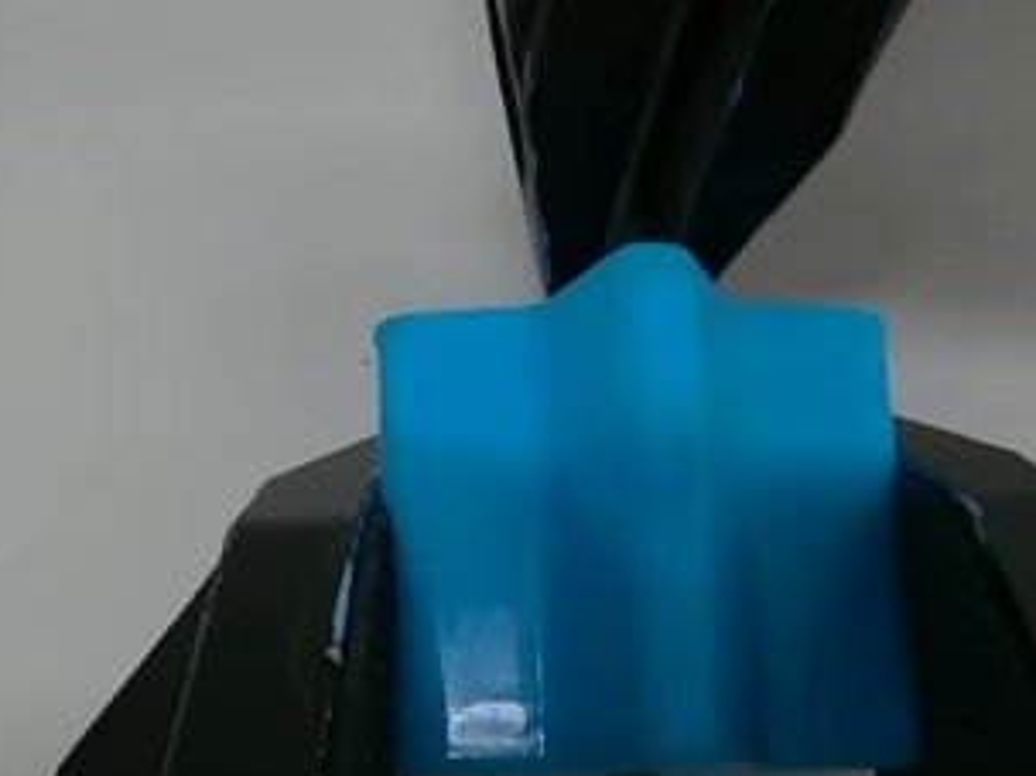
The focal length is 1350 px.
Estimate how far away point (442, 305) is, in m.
0.105
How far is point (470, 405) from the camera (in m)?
0.083
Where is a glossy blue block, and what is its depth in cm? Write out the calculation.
Position in the image: (637, 466)
Opposite edges: (627, 251), (659, 770)
Apparent size = √((659 − 627)² + (770 − 251)²) = 520 px
Real size ≈ 2.9 cm
Distance from the camera = focal length × real size ÷ apparent size = 1350 × 2.9 ÷ 520 = 7.5 cm
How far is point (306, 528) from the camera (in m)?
0.076
